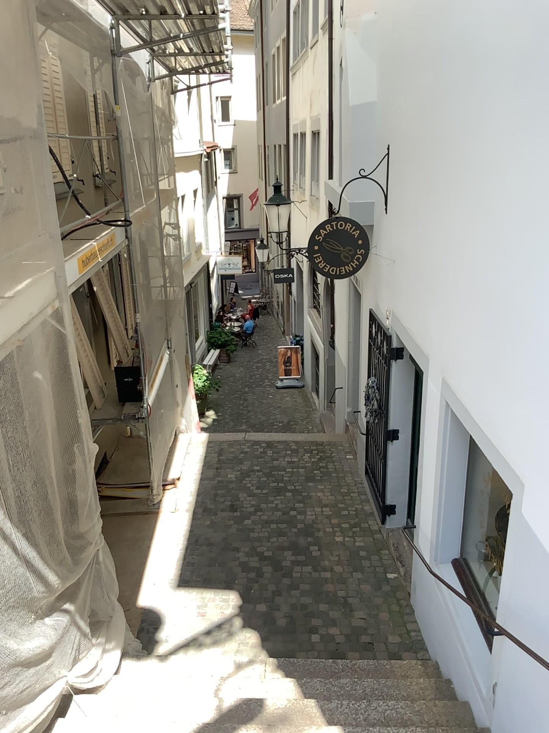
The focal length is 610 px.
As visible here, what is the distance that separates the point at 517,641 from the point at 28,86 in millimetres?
3427

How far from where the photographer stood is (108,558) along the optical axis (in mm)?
4590

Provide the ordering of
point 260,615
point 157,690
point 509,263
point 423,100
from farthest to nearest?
point 260,615, point 423,100, point 157,690, point 509,263

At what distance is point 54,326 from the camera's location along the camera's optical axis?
3379 millimetres

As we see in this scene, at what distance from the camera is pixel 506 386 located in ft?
9.53

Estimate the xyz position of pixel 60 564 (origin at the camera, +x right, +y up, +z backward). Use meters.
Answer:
(-1.19, -1.10, -3.36)

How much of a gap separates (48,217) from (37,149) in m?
0.36

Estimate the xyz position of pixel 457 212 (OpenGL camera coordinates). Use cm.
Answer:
(104, 87, -348)

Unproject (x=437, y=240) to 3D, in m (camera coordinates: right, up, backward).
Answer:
(1.03, 0.79, -3.89)

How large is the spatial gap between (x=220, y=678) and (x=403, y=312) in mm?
3027

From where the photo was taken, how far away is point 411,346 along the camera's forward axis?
4867 millimetres

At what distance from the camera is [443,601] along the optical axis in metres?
4.24

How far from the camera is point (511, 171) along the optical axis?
2.70 meters

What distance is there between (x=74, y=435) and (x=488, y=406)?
8.00ft

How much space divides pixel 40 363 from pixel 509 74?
2620mm

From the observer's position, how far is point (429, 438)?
457cm

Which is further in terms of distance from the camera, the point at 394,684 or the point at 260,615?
the point at 260,615

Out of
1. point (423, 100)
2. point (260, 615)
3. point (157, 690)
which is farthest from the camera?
point (260, 615)

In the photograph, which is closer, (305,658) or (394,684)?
(394,684)

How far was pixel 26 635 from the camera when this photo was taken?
9.18ft

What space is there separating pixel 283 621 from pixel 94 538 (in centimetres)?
165

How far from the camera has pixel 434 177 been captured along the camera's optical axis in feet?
12.8
